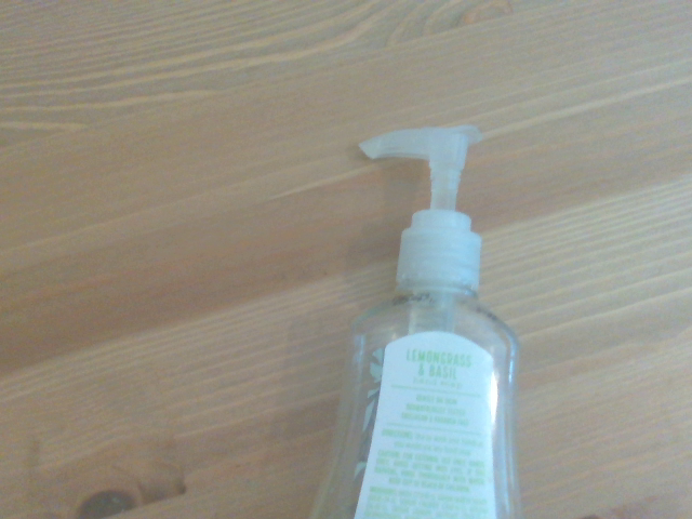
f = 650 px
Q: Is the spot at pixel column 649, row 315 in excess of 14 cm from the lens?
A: Yes.
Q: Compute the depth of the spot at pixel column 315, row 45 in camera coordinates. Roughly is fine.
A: 25 cm.
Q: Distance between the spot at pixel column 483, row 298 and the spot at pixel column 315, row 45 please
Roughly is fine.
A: 12 cm.
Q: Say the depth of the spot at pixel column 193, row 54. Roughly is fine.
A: 25 cm.
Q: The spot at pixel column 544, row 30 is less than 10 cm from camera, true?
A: No.
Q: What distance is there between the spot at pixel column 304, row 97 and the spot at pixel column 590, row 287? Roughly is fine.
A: 13 cm.
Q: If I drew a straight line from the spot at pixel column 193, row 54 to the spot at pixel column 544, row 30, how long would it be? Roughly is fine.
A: 14 cm.
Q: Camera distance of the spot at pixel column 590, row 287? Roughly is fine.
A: 24 cm.
